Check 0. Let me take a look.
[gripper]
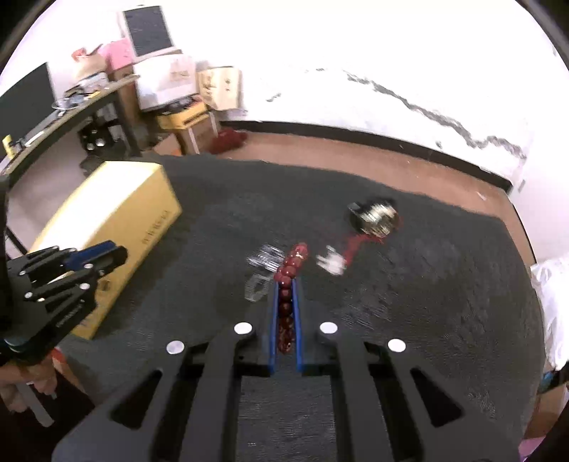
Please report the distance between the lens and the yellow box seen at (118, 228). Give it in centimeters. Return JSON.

{"result_cm": 24.6}

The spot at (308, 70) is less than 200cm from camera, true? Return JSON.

{"result": true}

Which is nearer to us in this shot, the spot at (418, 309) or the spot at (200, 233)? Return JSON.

{"result": "spot at (418, 309)"}

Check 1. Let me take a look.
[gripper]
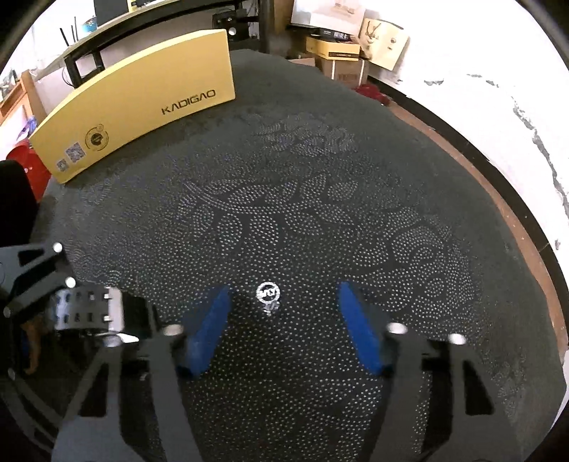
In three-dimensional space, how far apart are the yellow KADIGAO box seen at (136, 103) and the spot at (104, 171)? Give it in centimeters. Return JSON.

{"result_cm": 9.3}

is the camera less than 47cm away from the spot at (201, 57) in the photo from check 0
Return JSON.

{"result": false}

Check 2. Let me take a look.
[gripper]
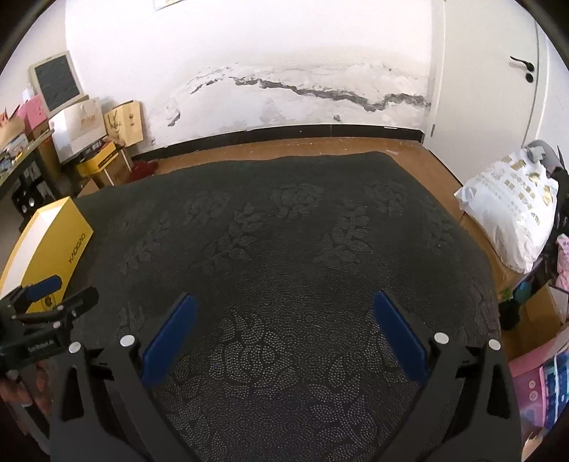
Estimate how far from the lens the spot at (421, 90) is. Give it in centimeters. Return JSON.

{"result_cm": 113.5}

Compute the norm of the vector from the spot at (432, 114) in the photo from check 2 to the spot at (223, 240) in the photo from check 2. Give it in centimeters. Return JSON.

{"result_cm": 172.0}

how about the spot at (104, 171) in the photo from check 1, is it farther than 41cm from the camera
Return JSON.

{"result": false}

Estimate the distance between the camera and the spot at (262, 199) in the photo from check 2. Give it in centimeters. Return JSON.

{"result_cm": 35.5}

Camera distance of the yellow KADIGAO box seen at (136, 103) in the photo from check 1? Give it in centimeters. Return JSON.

{"result_cm": 17.8}

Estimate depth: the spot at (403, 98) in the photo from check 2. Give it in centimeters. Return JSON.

{"result_cm": 120.9}

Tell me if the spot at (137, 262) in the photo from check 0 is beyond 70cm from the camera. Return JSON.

{"result": false}

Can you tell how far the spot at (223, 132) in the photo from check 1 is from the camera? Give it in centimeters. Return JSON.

{"result_cm": 21.3}

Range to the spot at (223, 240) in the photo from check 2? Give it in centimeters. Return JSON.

{"result_cm": 29.8}

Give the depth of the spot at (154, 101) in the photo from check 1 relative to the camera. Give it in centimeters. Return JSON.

{"result_cm": 19.1}

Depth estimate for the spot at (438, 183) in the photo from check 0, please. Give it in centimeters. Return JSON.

{"result_cm": 108.3}

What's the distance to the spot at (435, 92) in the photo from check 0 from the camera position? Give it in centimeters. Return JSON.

{"result_cm": 88.2}

